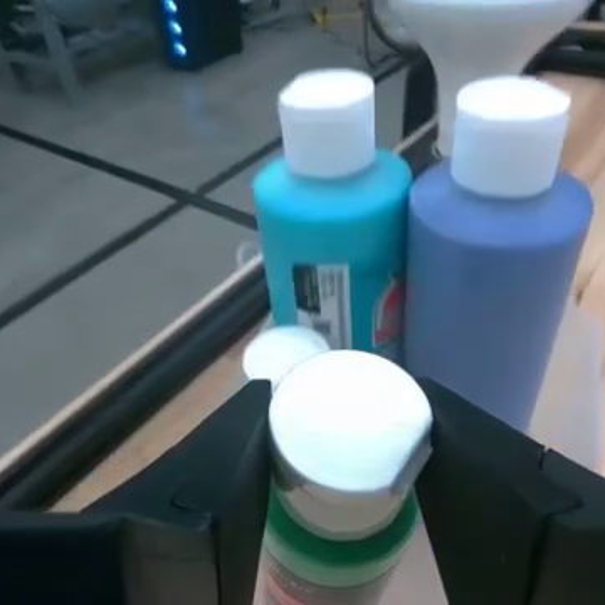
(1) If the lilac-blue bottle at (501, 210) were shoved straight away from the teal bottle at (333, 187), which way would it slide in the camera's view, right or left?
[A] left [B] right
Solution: B
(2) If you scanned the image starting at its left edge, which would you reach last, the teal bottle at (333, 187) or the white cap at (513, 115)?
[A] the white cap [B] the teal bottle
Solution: A
